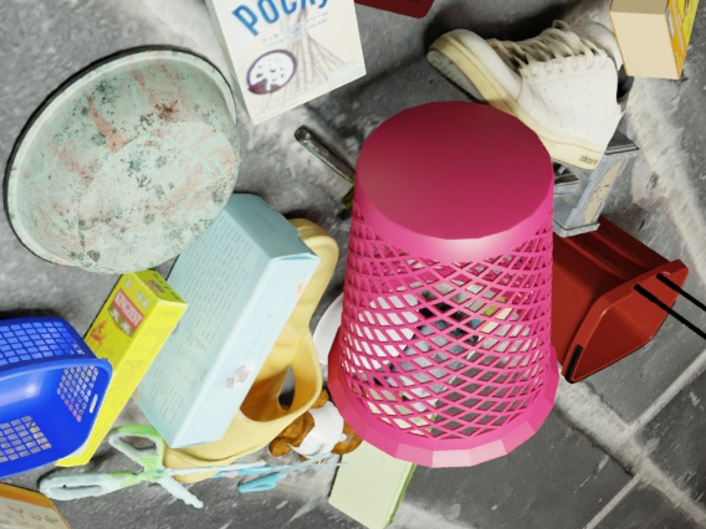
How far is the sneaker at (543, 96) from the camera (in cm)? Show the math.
Opposite edges: (428, 61), (623, 61)
True size across the line of sight ≈ 14.5 cm
Apparent size = 623 - 428 = 195 px
Focal length ≈ 1140 px
Depth = focal length * true size / apparent size = 1140 * 14.5 / 195 = 84.8 cm
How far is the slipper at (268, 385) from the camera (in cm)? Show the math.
Opposite edges: (310, 220), (175, 469)
True size across the line of sight ≈ 22.0 cm
Apparent size = sqrt((310 - 175)^2 + (469 - 220)^2) = 283 px
Depth = focal length * true size / apparent size = 1140 * 22.0 / 283 = 88.6 cm
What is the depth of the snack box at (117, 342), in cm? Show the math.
Opposite edges: (170, 285), (55, 465)
True size across the line of sight ≈ 14.6 cm
Apparent size = sqrt((170 - 55)^2 + (465 - 285)^2) = 214 px
Depth = focal length * true size / apparent size = 1140 * 14.6 / 214 = 77.8 cm
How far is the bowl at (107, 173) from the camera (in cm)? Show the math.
Opposite edges: (7, 159), (241, 159)
True size across the line of sight ≈ 13.9 cm
Apparent size = 241 - 7 = 234 px
Depth = focal length * true size / apparent size = 1140 * 13.9 / 234 = 67.7 cm
